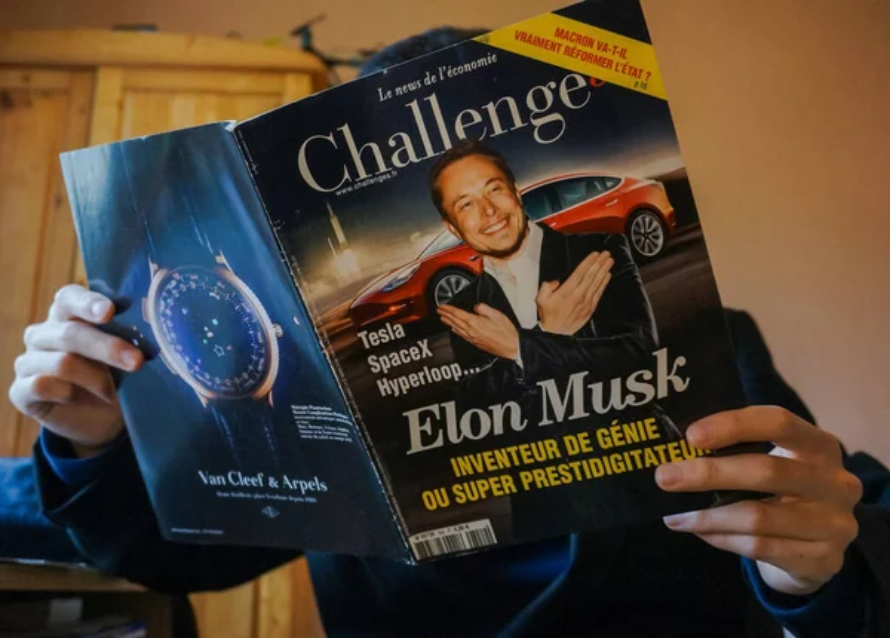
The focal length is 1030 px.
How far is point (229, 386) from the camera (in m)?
0.64
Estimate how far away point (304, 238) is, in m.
0.56
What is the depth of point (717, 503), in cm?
55.7
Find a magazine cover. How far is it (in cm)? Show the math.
Pixel: (220, 352)
Opposite edges: (125, 141), (312, 548)
Size in the image = sqrt((312 - 125)^2 + (548 - 141)^2) = 448 px
True size: about 27.3 cm
Distance from the camera = focal length * true size / size in the image = 1030 * 27.3 / 448 = 62.8 cm
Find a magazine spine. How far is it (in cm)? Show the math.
Pixel: (328, 355)
Opposite edges: (233, 129), (411, 560)
Size in the image = sqrt((411 - 233)^2 + (560 - 129)^2) = 466 px
True size: about 25.7 cm
Distance from the camera = focal length * true size / size in the image = 1030 * 25.7 / 466 = 56.8 cm
